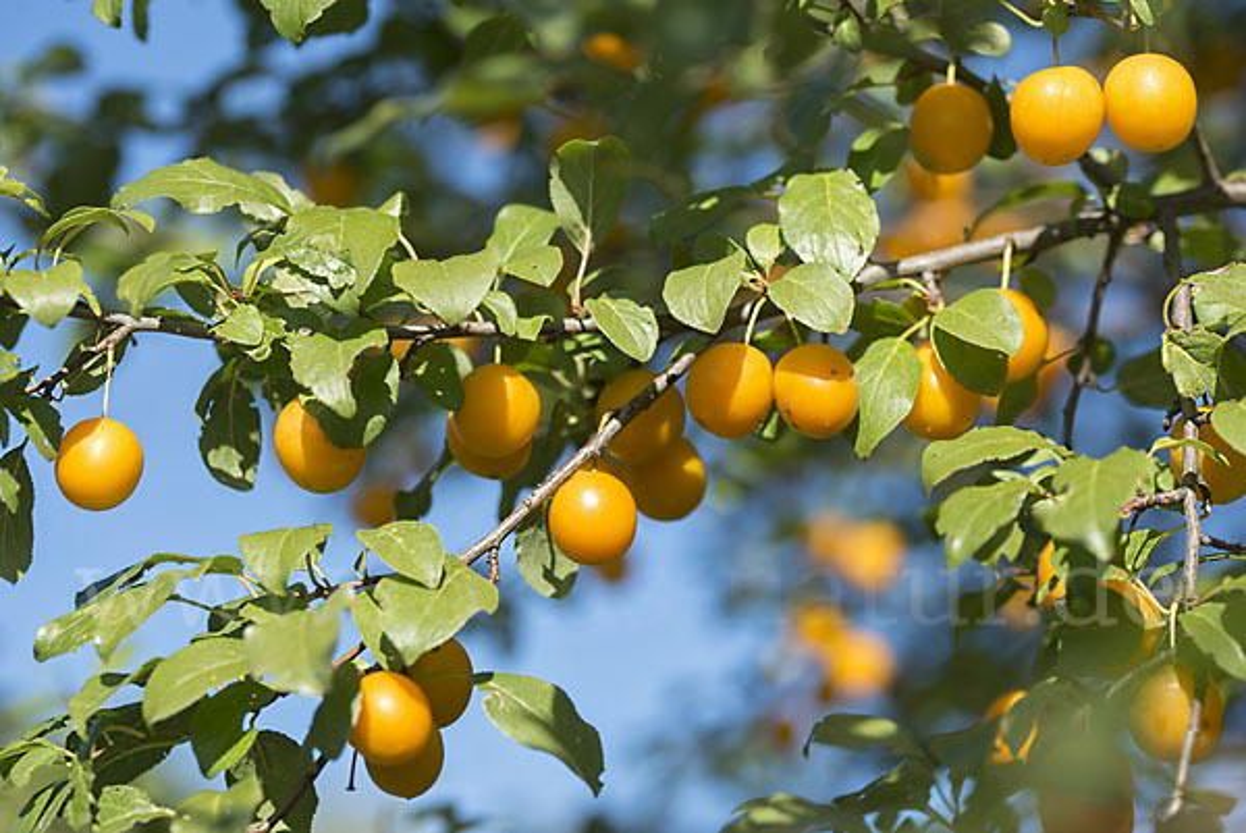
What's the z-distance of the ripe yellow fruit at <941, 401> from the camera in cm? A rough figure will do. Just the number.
54
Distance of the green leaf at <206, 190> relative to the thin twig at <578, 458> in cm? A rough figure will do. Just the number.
13
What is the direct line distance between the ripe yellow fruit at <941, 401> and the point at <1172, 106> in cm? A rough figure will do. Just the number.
10
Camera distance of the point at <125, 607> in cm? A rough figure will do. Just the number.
48
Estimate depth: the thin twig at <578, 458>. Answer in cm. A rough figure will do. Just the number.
52
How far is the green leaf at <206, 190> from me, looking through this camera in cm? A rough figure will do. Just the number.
54
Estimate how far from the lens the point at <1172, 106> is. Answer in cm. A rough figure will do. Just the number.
53
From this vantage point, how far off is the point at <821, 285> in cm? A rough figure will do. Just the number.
51
